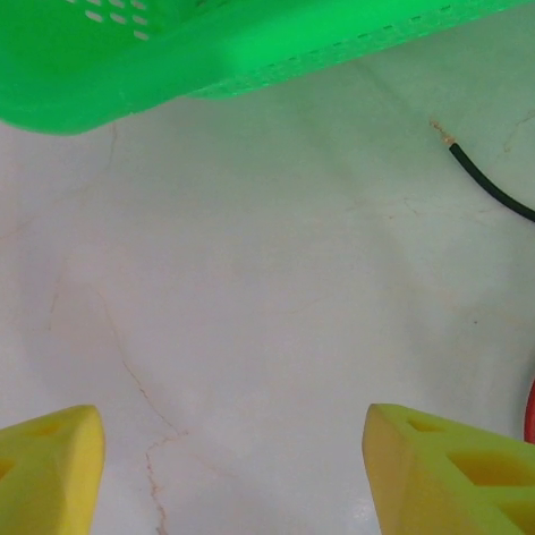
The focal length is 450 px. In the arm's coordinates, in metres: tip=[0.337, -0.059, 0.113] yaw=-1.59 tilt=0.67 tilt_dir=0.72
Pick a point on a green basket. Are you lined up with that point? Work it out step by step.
Green basket: pixel (202, 48)
Spot straight below the gripper: (345, 354)
Error right in the image ≈ -0.008 m
Error up in the image ≈ 0.083 m
Image right, in the arm's axes = (cos(yaw), sin(yaw)) = (cos(-1.59), sin(-1.59)) = (-0.019, -1.000)
Image up, in the arm's axes = (-sin(yaw), cos(yaw)) = (1.000, -0.019)
Move = error right × image right + error up × image up = -0.008 × (-0.019, -1.000) + 0.083 × (1.000, -0.019) = (0.083, 0.006) m
Goal = tip + move = (0.337, -0.059) + (0.083, 0.006) = (0.420, -0.053) m
Length of the move = √(0.083² + 0.006²) = 0.083 m
Lined up (within 0.02 m)? 0.083 ≥ 0.02, so no
